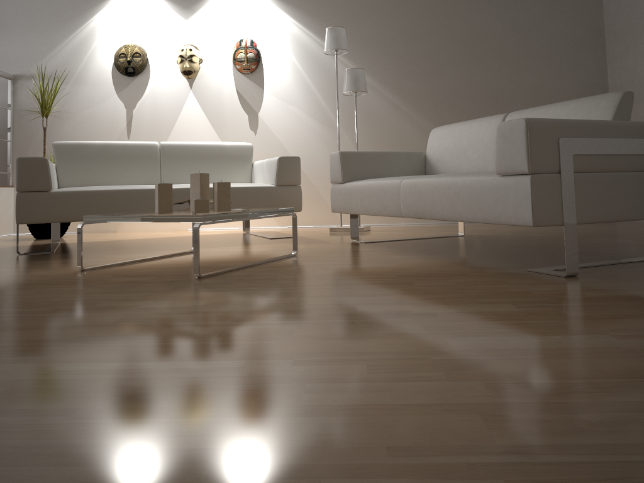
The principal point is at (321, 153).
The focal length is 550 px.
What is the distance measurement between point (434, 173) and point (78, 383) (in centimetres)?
279

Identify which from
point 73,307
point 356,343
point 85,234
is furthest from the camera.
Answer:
point 85,234

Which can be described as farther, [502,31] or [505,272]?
[502,31]

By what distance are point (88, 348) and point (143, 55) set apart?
4.27m

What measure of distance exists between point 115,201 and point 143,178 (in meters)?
0.66

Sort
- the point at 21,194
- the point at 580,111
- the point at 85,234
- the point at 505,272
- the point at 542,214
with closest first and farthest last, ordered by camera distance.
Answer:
the point at 542,214 → the point at 505,272 → the point at 580,111 → the point at 21,194 → the point at 85,234

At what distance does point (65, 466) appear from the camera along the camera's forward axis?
27.4 inches

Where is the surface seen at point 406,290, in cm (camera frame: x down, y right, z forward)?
(45, 28, 181)

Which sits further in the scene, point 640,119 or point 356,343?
point 640,119

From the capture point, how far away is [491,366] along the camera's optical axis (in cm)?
103

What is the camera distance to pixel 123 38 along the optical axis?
5.18 metres

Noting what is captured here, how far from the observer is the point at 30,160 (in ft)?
10.6

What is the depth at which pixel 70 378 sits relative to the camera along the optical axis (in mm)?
1034

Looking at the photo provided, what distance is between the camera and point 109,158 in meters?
3.98

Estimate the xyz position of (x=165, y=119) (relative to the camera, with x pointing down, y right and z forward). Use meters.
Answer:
(-0.31, -1.46, 5.11)

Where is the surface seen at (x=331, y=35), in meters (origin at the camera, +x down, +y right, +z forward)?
(-0.96, 0.08, 4.49)

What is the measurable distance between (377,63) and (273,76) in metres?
0.96

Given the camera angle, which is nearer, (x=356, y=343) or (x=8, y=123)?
(x=356, y=343)

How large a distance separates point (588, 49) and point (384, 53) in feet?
6.07

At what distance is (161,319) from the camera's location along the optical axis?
149 cm

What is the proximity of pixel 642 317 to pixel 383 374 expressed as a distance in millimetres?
773

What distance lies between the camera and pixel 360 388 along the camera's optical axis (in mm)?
937

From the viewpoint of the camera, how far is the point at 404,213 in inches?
107
